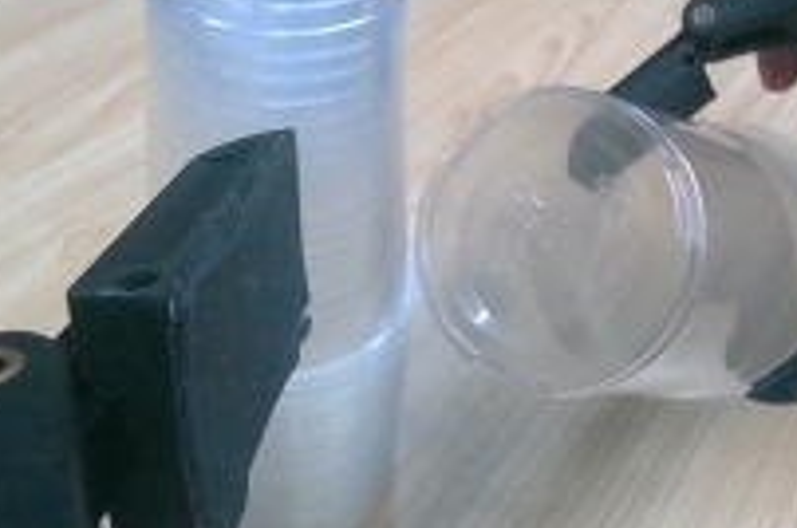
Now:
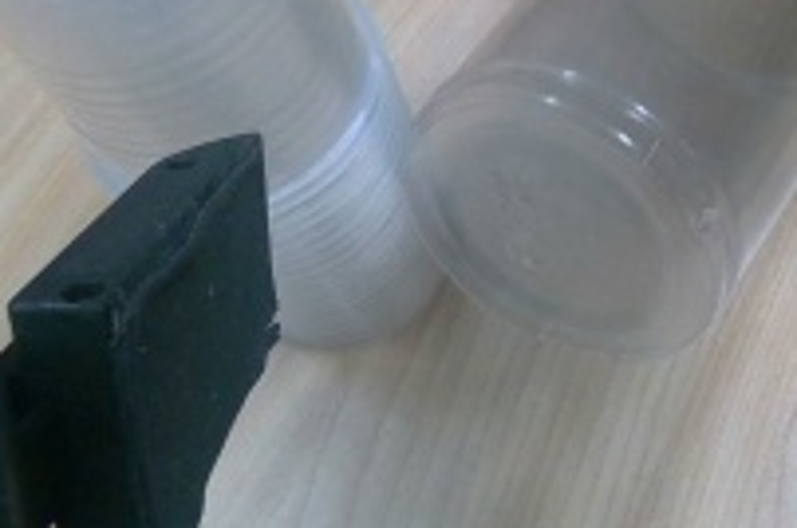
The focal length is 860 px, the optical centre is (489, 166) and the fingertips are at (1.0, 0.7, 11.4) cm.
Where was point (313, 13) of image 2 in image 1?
[384, 243]
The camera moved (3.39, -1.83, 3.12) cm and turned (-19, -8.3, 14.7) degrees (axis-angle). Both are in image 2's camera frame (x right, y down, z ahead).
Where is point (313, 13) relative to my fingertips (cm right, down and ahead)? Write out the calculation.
In image 1: (384, 243)
Lens distortion: small
Without the rotation = (384, 243) rotated by (19, 8.3, -14.7) degrees = (494, -35)
Disparity in x = 494 - 313 = 181 px
Pixels from centre = 494 - 489 = 5 px
Depth = (focal length · move right - pixels from centre · move ahead) / disparity = (860 · 3.39 - 5 · 3.12) / 181 = (2915.4 - 15.6) / 181 = 2899.8 / 181 = 16.0 cm
Right of the camera = (x - centre x) · depth / focal length = (313 - 489) · 16.0 / 860 = -3.3 cm
Down from the camera = (y - centre y) · depth / focal length = (13 - 166) · 16.0 / 860 = -2.8 cm
Offset = (right, down, depth) - fingertips = (-3.3, -2.8, 16.0) - (1.0, 0.7, 11.4) = (-4.3, -3.5, 4.6) cm
Between the fingers? no
